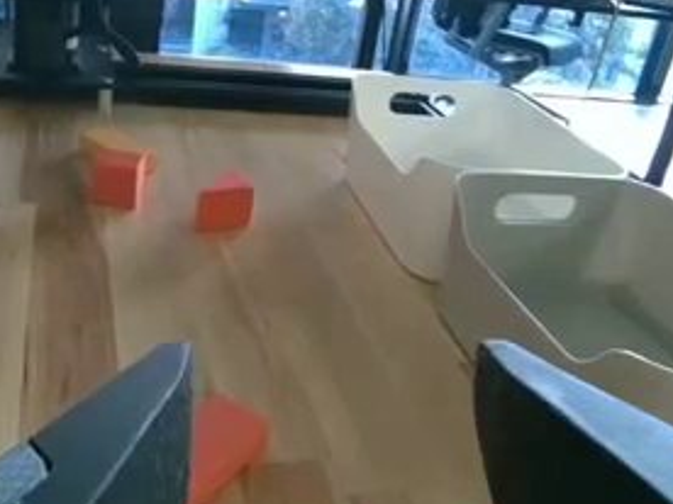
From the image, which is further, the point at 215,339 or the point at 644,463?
the point at 215,339

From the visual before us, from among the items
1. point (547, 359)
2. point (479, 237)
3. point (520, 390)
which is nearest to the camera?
point (520, 390)

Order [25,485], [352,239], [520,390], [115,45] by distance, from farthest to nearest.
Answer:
[115,45], [352,239], [520,390], [25,485]

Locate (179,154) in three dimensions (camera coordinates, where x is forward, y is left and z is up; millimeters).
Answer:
(630, 128, 79)

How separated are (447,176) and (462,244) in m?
0.05

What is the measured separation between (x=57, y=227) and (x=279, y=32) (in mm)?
3065

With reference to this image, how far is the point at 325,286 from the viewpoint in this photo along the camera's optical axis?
0.49 metres

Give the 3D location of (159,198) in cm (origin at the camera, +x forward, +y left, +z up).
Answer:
(55.3, 12.6, 3.8)

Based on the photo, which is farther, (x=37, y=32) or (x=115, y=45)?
(x=115, y=45)

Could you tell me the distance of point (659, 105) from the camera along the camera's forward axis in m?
4.04

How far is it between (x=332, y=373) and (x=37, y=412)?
0.481 feet

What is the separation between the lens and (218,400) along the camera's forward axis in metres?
0.34

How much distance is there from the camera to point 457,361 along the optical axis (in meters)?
0.44

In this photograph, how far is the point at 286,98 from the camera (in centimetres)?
77.6

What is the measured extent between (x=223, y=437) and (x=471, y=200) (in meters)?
0.22

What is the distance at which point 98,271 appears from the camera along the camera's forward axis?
450mm

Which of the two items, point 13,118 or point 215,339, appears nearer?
point 215,339

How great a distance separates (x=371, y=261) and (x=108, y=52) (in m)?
0.39

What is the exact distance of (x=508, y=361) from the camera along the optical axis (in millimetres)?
99

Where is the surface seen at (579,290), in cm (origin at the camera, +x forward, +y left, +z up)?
(51.3, -15.1, -2.4)

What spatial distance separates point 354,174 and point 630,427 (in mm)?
553

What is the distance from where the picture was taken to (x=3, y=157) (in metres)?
0.57

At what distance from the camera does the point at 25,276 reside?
16.91 inches
